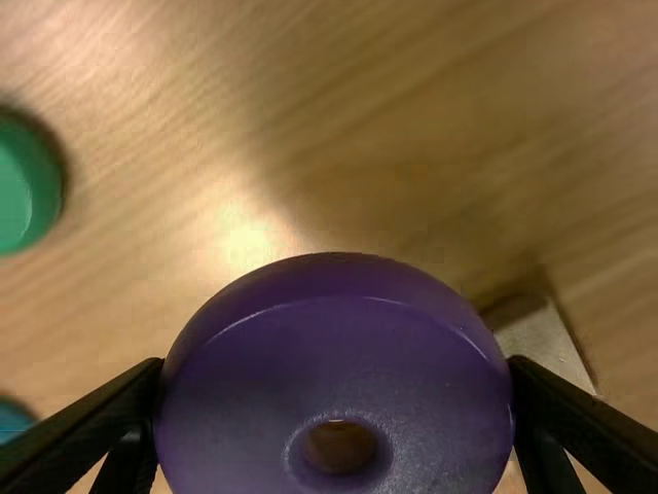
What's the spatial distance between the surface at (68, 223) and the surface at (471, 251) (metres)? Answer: 0.175 m
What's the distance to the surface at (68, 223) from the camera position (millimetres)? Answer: 168 mm from the camera.
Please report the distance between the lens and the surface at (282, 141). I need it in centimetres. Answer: Its depth is about 15.8 cm.
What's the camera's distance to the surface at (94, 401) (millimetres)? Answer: The camera is 67 mm from the surface at (94, 401).
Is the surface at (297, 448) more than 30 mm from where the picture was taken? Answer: Yes.
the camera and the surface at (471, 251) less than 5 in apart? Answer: No.
